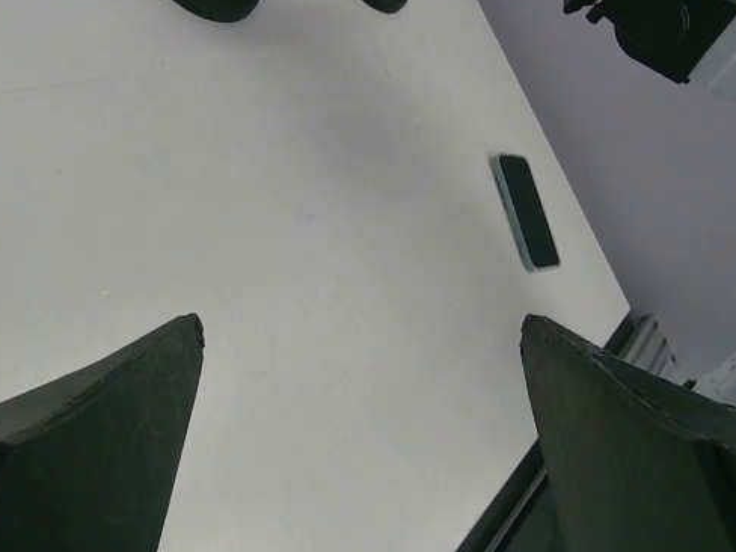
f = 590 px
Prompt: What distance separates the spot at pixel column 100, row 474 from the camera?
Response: I'd estimate 9.4 centimeters.

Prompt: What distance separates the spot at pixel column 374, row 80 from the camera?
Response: I'd estimate 61.0 centimeters.

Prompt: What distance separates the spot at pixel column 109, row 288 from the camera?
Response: I'd estimate 36.4 centimeters.

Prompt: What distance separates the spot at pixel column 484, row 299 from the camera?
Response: I'd estimate 62.6 centimeters.

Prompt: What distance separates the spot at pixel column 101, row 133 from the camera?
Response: I'd estimate 39.1 centimeters.

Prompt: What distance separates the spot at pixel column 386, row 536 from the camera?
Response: I'd estimate 45.0 centimeters.

